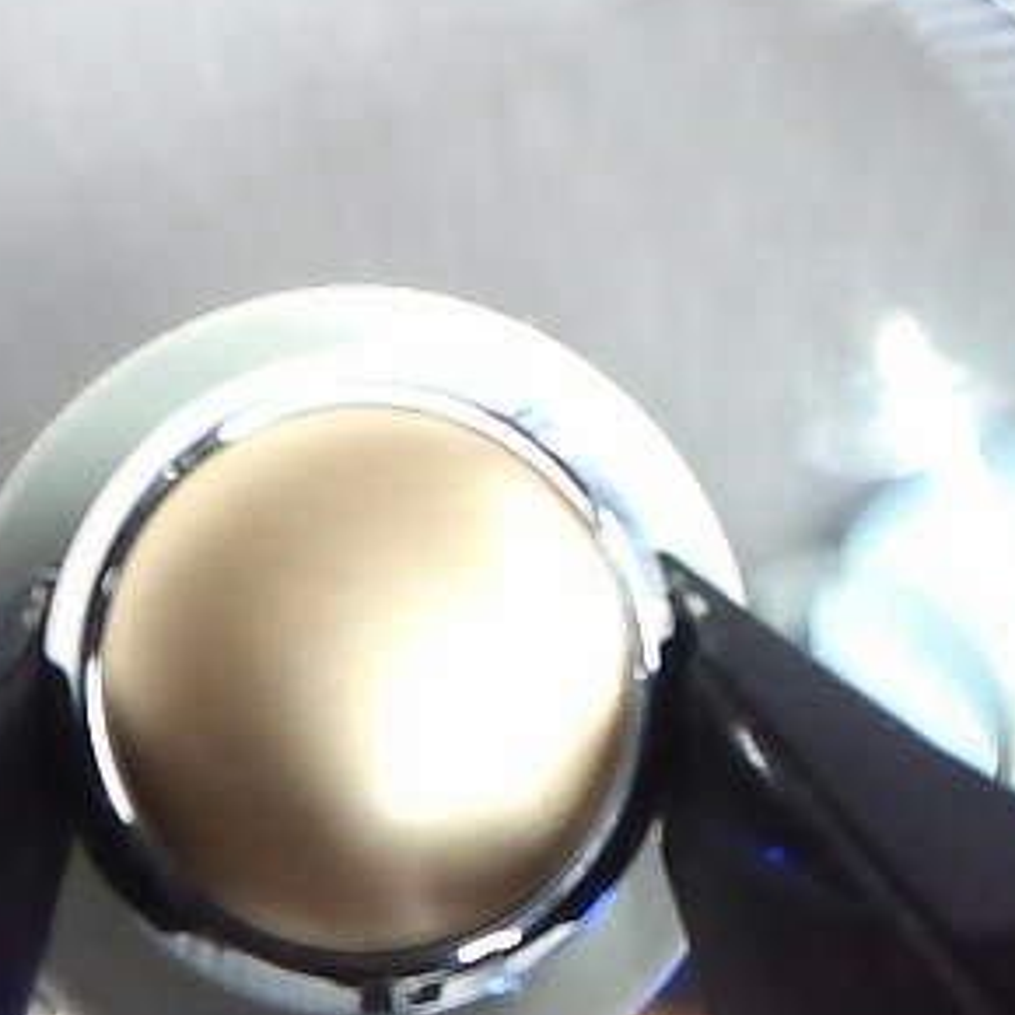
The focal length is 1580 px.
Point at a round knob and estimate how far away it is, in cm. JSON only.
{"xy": [372, 638], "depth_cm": 9.9}
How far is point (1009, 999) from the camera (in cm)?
7.1
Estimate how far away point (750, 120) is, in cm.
61.1
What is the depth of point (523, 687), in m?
0.099
